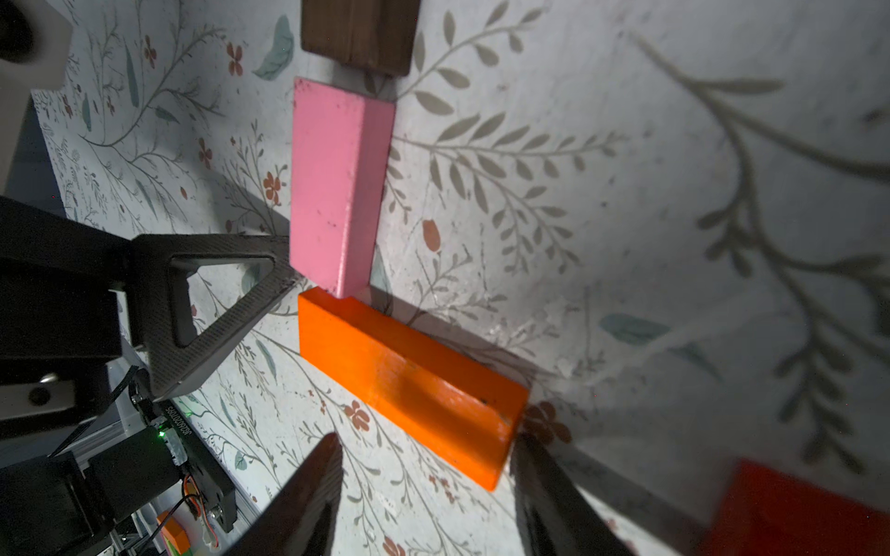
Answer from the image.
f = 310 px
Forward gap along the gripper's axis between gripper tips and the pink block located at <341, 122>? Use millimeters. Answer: 33 mm.
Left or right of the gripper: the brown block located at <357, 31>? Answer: Left.
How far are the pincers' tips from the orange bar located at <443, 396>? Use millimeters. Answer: 17 mm.
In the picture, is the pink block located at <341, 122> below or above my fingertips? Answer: Above.
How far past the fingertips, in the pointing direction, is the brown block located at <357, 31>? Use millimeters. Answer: 31 mm.
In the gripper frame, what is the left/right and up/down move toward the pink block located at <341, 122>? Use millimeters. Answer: 26 mm to the left, then 84 mm up.
